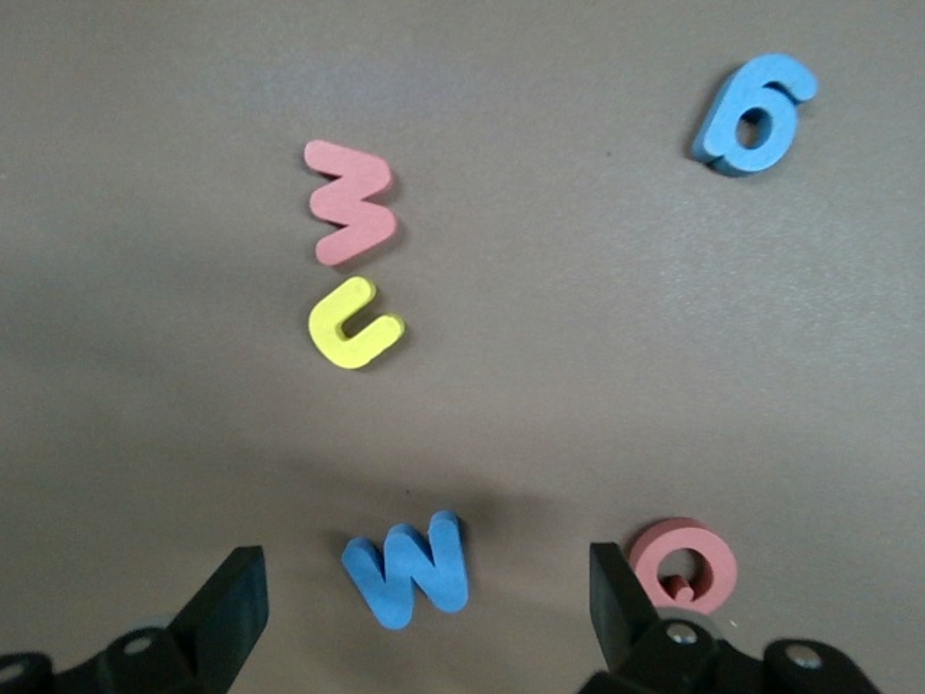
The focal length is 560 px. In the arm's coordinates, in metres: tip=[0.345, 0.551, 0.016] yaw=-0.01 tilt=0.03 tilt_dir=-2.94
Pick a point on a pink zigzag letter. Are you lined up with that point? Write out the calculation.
Pink zigzag letter: pixel (364, 174)
Going straight down, the gripper lands at: (432, 533)
Gap right in the image ≈ -0.017 m
Gap up in the image ≈ 0.110 m
Image right, in the arm's axes = (cos(yaw), sin(yaw)) = (cos(-0.01), sin(-0.01)) = (1.000, -0.010)
Image up, in the arm's axes = (-sin(yaw), cos(yaw)) = (0.010, 1.000)
Move = gap right × image right + gap up × image up = -0.017 × (1.000, -0.010) + 0.110 × (0.010, 1.000) = (-0.016, 0.110) m
New position = tip + move = (0.345, 0.551) + (-0.016, 0.110) = (0.329, 0.661) m
Distance to move = √((-0.016)² + 0.110²) = 0.111 m
Lined up (within 0.02 m)? 0.111 ≥ 0.02, so no
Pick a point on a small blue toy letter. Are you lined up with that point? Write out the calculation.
Small blue toy letter: pixel (766, 90)
Going straight down, the gripper lands at: (432, 533)
Gap right in the image ≈ 0.099 m
Gap up in the image ≈ 0.132 m
Image right, in the arm's axes = (cos(yaw), sin(yaw)) = (cos(-0.01), sin(-0.01)) = (1.000, -0.010)
Image up, in the arm's axes = (-sin(yaw), cos(yaw)) = (0.010, 1.000)
Move = gap right × image right + gap up × image up = 0.099 × (1.000, -0.010) + 0.132 × (0.010, 1.000) = (0.100, 0.131) m
New position = tip + move = (0.345, 0.551) + (0.100, 0.131) = (0.445, 0.682) m
Distance to move = √(0.100² + 0.131²) = 0.165 m
Lined up (within 0.02 m)? 0.165 ≥ 0.02, so no
